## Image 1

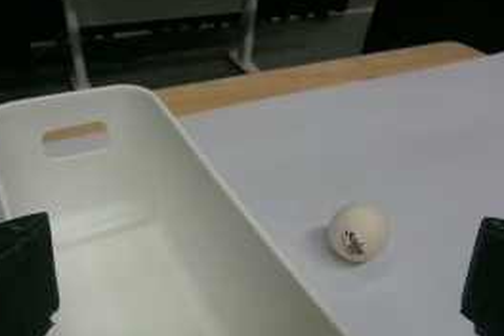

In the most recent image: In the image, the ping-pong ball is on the right.
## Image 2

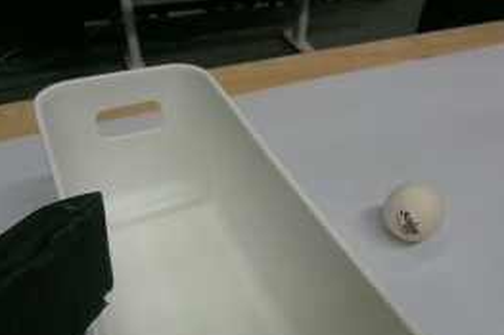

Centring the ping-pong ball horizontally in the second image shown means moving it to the left.
